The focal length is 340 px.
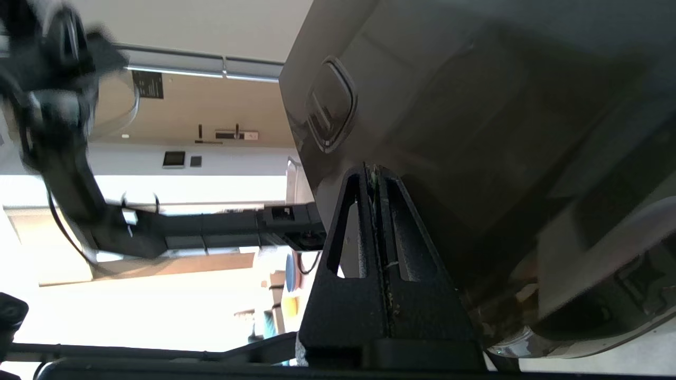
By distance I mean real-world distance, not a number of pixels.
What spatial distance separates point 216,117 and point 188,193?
676 millimetres

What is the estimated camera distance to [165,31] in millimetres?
1017

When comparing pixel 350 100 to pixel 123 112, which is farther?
pixel 123 112

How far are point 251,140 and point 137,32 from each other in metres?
2.05

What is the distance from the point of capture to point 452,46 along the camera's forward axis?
0.14m

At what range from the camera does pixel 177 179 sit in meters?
2.71

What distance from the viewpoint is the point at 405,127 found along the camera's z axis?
6.18 inches

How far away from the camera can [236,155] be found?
9.823ft

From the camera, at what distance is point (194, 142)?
296.8 centimetres

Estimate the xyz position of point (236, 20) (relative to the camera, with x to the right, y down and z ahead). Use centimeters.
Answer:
(-31.8, -52.5, 104.2)

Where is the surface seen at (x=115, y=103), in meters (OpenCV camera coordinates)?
(-1.741, -0.684, 2.622)

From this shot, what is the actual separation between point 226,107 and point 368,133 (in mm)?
2879

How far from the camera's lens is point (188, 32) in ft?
3.38

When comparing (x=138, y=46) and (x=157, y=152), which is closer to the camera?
(x=138, y=46)

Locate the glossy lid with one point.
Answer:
[476, 106]

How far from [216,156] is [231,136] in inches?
8.54

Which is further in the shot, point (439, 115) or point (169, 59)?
point (169, 59)

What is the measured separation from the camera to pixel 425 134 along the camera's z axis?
5.71 inches
